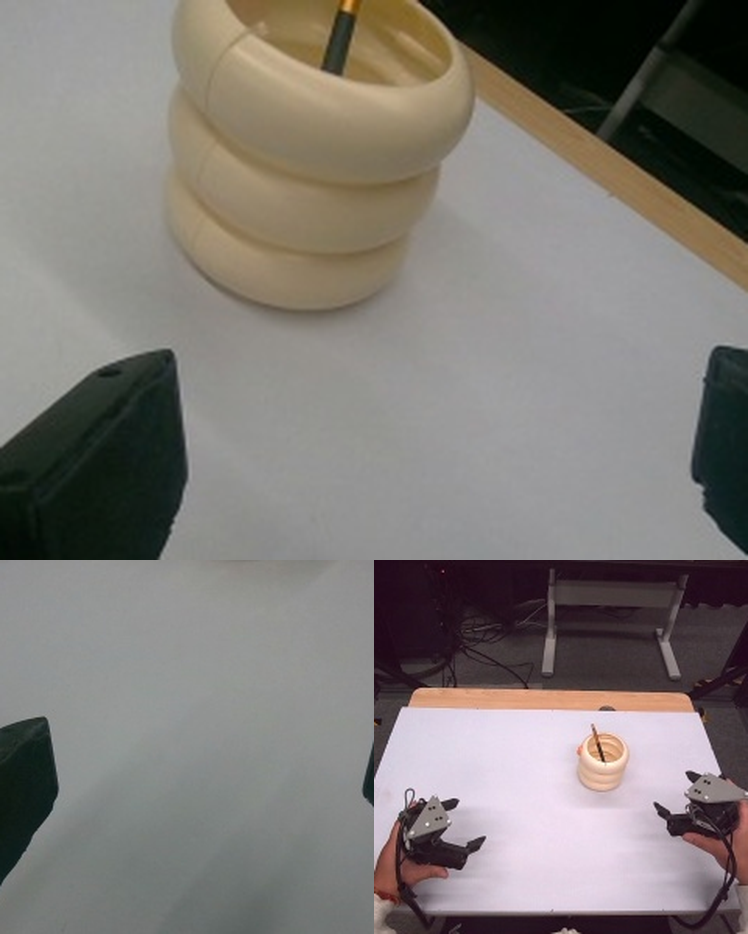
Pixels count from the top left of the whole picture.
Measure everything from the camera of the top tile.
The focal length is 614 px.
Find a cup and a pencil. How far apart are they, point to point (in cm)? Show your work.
Cup: at (313, 150), depth: about 18.2 cm
Pencil: at (341, 35), depth: about 21.4 cm
Offset across the image: about 5.1 cm
Depth offset = 21.4 - 18.2 = 3.2 cm
Straight-line distance = sqrt(offset across the image^2 + depth offset^2) = sqrt(5.1^2 + 3.2^2) = 6.0 cm
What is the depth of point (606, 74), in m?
1.876
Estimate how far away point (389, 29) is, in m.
0.240
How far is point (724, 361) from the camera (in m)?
0.088
